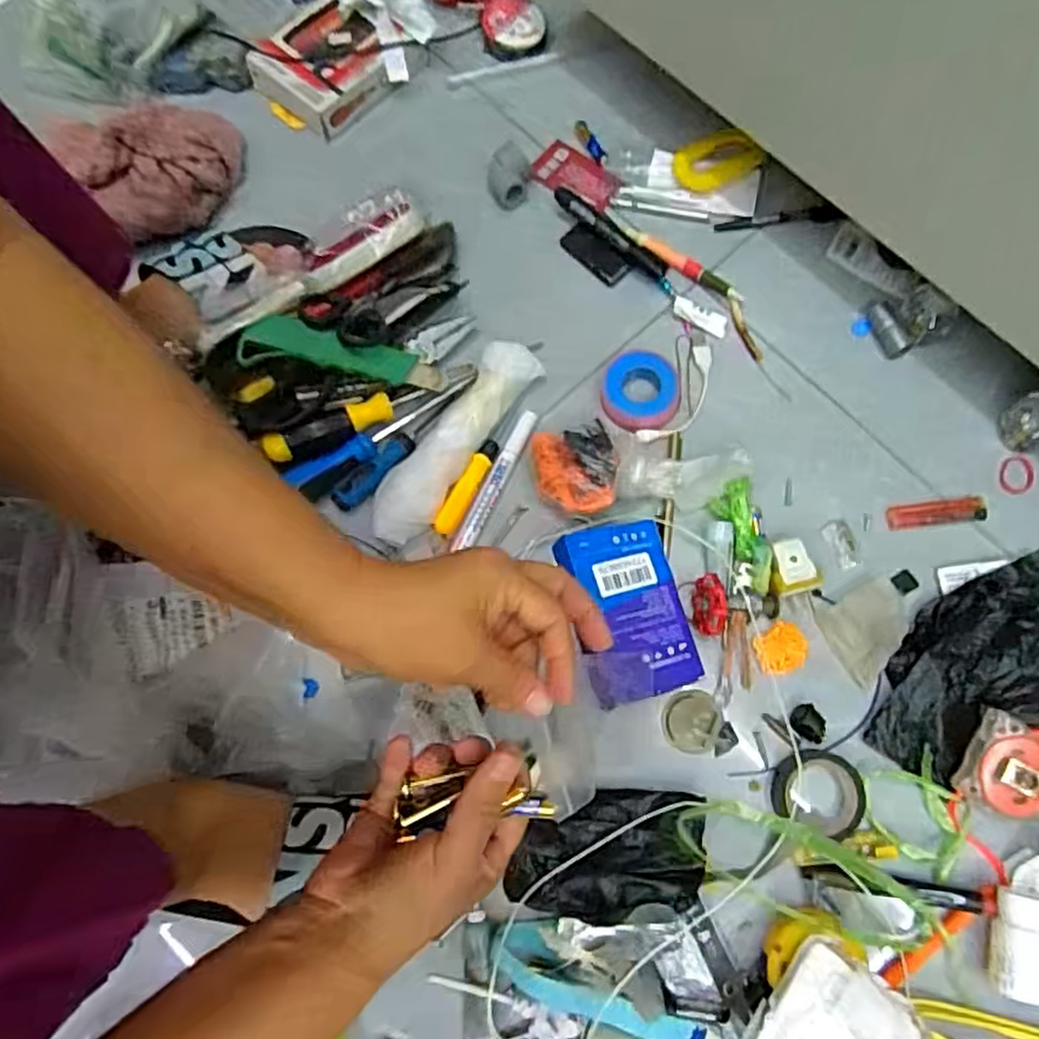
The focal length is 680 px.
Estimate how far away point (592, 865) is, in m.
0.46
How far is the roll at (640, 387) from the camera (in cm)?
59.4
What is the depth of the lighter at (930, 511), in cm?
57.9
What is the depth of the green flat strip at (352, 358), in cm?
54.5
